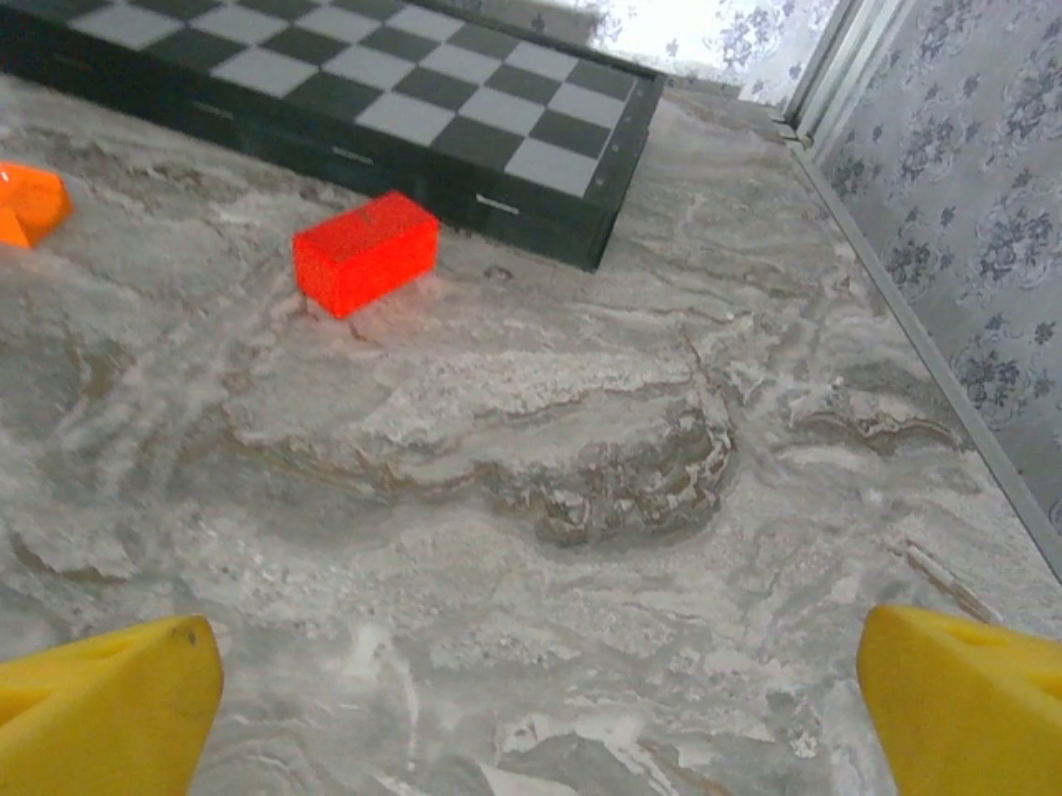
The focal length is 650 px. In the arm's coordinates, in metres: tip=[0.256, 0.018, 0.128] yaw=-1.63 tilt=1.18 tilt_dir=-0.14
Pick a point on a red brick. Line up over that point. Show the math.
Red brick: at (365, 252)
Where the gripper would land: below the image
Offset right in the image ~ -0.058 m
Offset up in the image ~ 0.196 m
Image right, in the arm's axes = (cos(yaw), sin(yaw)) = (cos(-1.63), sin(-1.63)) = (-0.059, -0.998)
Image up, in the arm's axes = (-sin(yaw), cos(yaw)) = (0.998, -0.059)
Move = offset right * image right + offset up * image up = -0.058 * (-0.059, -0.998) + 0.196 * (0.998, -0.059) = (0.199, 0.046) m
New position = tip + move = (0.256, 0.018) + (0.199, 0.046) = (0.455, 0.064) m
Length of the move = sqrt(0.199**2 + 0.046**2) = 0.204 m
Lined up before moving (within 0.02 m)? 0.204 >= 0.02, so no
